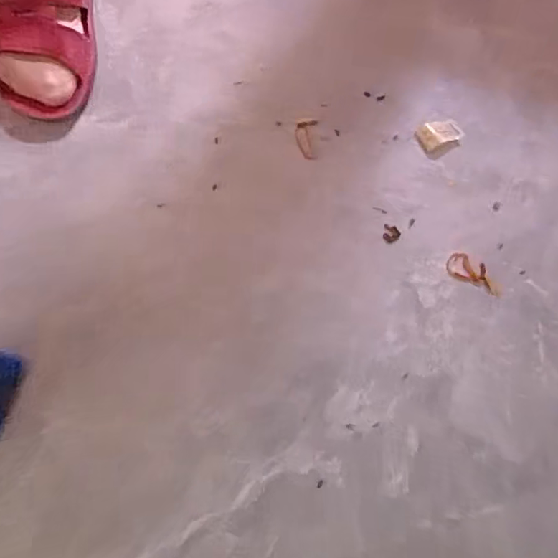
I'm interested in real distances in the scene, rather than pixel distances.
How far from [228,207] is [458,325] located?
0.755 ft

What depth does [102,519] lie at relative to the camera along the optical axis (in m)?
0.380

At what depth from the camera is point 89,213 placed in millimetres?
451

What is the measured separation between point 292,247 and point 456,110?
21.1 cm

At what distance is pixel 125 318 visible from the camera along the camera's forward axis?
0.428 m

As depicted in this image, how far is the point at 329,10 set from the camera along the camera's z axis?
0.540 metres

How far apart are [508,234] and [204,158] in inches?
11.46

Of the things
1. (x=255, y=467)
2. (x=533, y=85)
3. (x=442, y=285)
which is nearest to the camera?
(x=255, y=467)

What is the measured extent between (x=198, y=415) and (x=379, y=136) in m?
0.304

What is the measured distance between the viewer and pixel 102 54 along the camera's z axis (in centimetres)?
50.5

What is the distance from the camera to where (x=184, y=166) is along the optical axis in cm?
47.1

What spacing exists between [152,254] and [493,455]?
329 millimetres

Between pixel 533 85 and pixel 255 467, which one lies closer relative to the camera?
pixel 255 467

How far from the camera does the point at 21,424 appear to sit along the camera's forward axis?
1.277ft

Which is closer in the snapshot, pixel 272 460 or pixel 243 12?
pixel 272 460

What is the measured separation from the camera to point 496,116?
1.575 feet

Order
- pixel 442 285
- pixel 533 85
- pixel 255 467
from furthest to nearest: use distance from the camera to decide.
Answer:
pixel 533 85 → pixel 442 285 → pixel 255 467

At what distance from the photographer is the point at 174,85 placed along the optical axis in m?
0.492

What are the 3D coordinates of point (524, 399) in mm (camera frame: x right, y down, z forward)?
(200, 98, 403)

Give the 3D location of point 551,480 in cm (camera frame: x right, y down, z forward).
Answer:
(21.0, 15.5, 38.2)

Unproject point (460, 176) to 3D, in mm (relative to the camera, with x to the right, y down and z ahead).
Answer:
(169, -95, 460)

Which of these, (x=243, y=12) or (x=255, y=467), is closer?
(x=255, y=467)

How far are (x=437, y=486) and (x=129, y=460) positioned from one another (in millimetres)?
240
